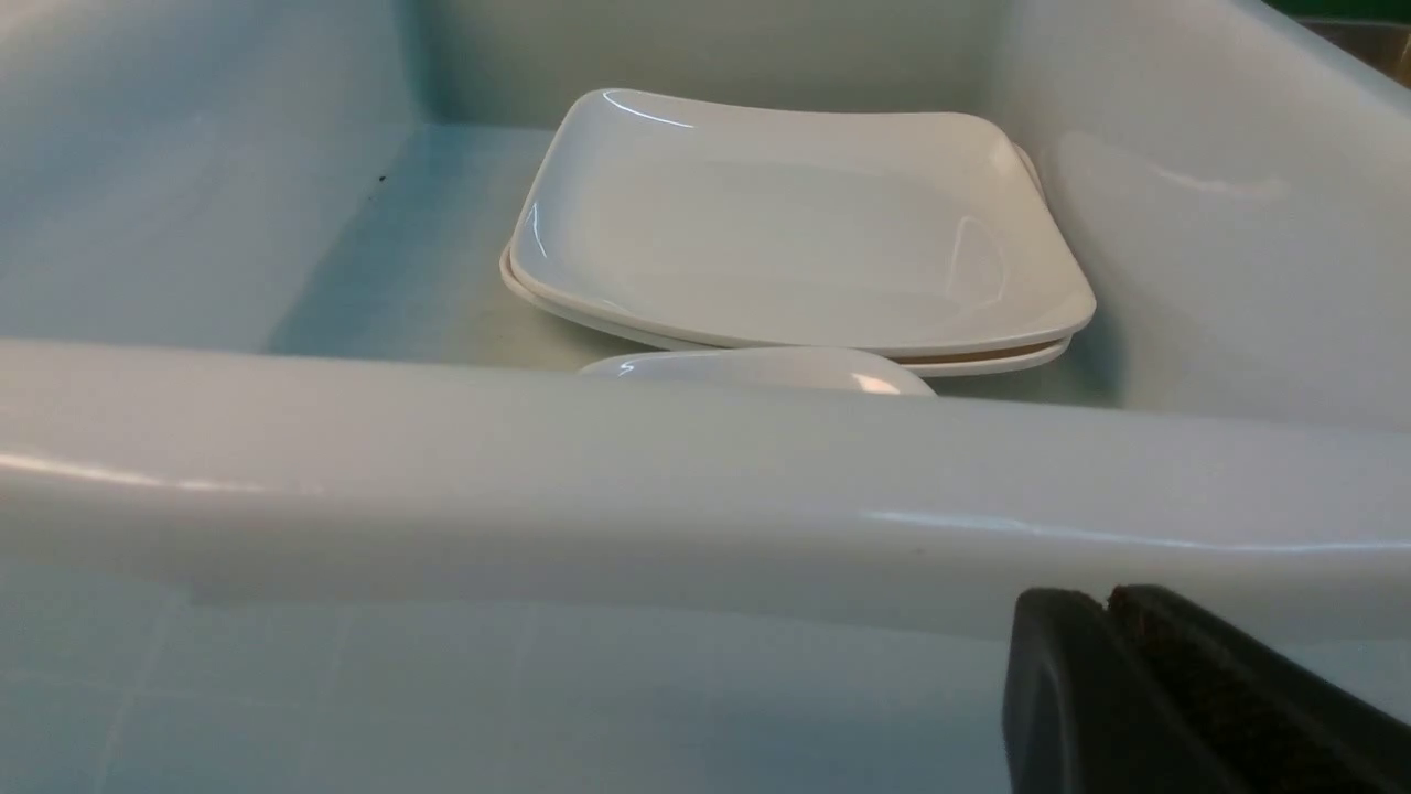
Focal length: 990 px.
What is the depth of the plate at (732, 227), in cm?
43.2
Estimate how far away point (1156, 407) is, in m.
0.36
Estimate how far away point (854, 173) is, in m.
0.51
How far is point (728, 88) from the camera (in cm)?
58.9
